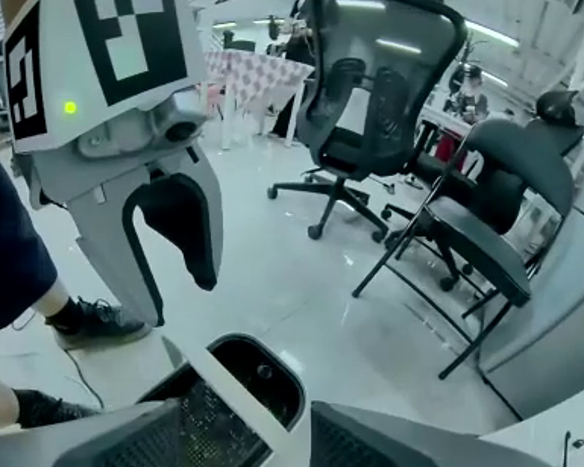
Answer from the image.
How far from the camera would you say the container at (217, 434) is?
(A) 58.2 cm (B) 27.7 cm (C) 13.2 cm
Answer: (B)
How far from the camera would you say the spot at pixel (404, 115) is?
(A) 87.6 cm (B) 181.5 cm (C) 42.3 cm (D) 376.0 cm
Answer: (A)
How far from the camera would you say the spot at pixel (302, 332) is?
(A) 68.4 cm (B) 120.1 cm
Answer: (A)
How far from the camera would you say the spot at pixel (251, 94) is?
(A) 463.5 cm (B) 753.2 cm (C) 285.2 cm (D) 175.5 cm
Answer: (D)
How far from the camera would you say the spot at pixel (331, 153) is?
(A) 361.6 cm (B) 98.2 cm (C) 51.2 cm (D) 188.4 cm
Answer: (B)
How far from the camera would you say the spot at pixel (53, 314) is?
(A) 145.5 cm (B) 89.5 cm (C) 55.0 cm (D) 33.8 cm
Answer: (D)
